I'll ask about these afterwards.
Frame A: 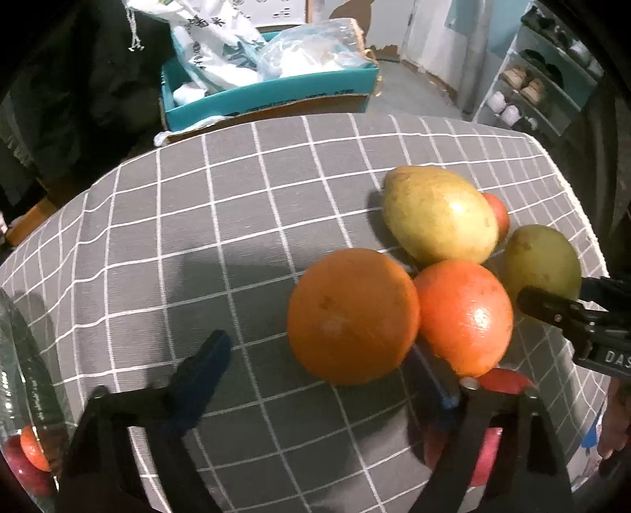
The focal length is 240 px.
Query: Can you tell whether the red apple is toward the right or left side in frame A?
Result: right
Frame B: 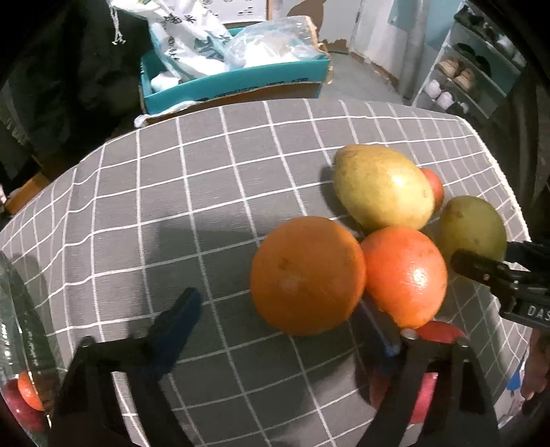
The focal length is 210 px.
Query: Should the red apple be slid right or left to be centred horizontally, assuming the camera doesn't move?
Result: left
